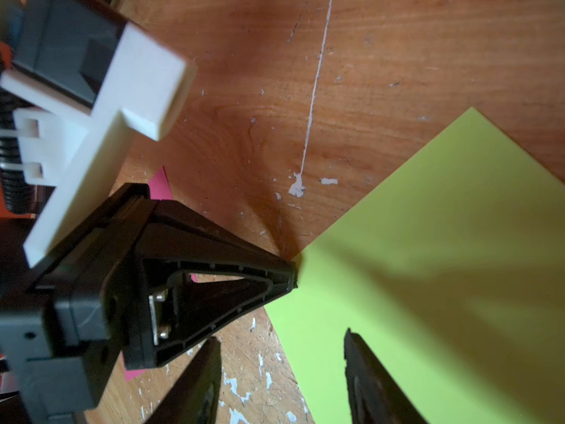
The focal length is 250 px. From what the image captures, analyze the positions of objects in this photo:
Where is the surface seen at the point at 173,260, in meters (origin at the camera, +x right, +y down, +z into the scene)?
(-0.045, 0.018, 0.106)

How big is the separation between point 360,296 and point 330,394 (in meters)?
0.052

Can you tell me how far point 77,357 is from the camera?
3.20 inches

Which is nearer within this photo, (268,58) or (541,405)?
(541,405)

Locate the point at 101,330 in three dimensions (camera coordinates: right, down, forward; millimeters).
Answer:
(-59, 36, 83)

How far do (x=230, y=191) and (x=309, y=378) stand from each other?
121mm

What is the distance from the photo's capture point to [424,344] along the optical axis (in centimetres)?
11.2

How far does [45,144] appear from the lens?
0.088 m

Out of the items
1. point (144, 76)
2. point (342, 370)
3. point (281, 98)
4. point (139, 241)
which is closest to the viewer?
point (144, 76)

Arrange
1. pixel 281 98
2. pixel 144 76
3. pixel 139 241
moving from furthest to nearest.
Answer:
1. pixel 281 98
2. pixel 139 241
3. pixel 144 76

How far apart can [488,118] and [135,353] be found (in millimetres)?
177

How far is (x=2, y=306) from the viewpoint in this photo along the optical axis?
74 millimetres

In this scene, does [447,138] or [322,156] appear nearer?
[447,138]

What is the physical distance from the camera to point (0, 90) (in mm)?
83

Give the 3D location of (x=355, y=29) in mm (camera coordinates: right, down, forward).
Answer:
(40, -93, 135)

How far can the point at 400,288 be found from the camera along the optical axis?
0.118 metres

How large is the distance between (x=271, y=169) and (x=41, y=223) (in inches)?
4.39

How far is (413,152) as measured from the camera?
0.117m

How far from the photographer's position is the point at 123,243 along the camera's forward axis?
99 mm

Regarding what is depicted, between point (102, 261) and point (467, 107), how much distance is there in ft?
0.506

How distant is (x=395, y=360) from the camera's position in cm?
11.8

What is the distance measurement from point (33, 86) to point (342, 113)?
0.417 ft
